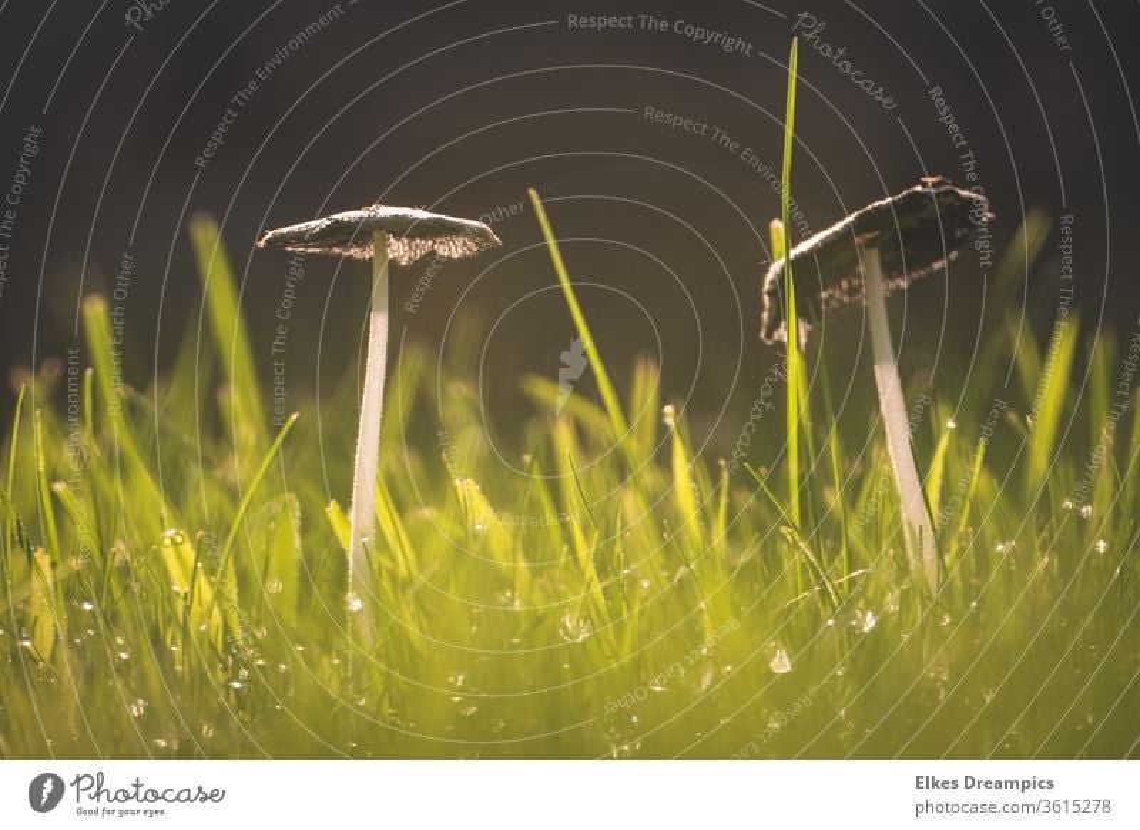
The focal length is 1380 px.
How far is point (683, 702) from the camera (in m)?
0.160
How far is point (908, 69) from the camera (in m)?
0.184
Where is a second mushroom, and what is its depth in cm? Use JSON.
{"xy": [868, 280], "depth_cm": 16.0}
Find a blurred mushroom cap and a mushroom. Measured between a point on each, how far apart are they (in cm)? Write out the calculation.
Blurred mushroom cap: at (398, 228), depth: about 15.4 cm
Mushroom: at (382, 248), depth: about 15.3 cm
Offset in the image plane: about 0.3 cm
Depth offset = 15.4 - 15.3 = 0.1 cm
Distance = sqrt(offset in the image plane^2 + depth offset^2) = sqrt(0.3^2 + 0.1^2) = 0.3 cm
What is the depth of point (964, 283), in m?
0.180
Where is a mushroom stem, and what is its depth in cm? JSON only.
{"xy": [368, 445], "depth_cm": 15.3}
